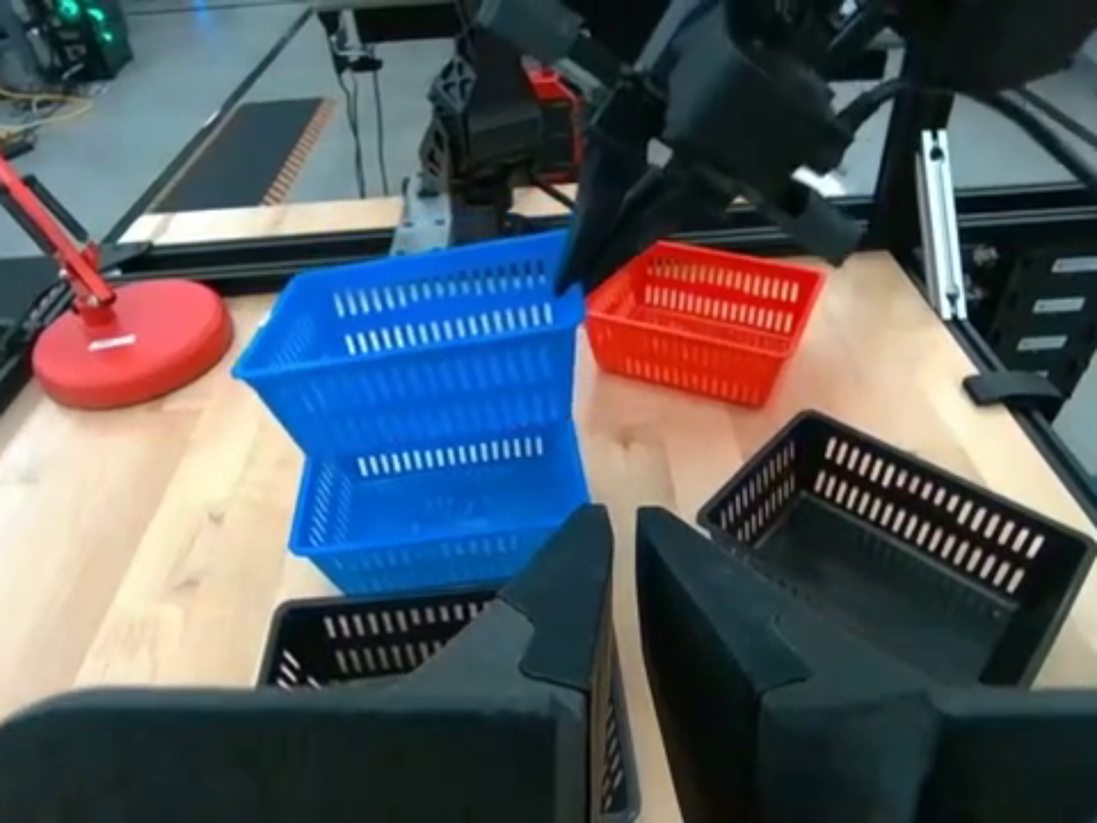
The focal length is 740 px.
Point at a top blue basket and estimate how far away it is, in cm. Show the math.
Position in the image: (410, 350)
Endpoints: (241, 378), (578, 323)
Size in the image = sqrt((578 - 241)**2 + (378 - 323)**2) = 341 px
Actual size ~ 14.5 cm
Distance from the camera = focal length * actual size / size in the image = 740 * 14.5 / 341 = 31.5 cm
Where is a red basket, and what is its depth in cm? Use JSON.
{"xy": [700, 312], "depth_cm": 57.7}
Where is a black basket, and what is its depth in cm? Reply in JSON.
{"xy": [908, 552], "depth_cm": 40.8}
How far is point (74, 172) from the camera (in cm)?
305.2
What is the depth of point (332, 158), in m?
3.007
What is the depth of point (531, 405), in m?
0.357
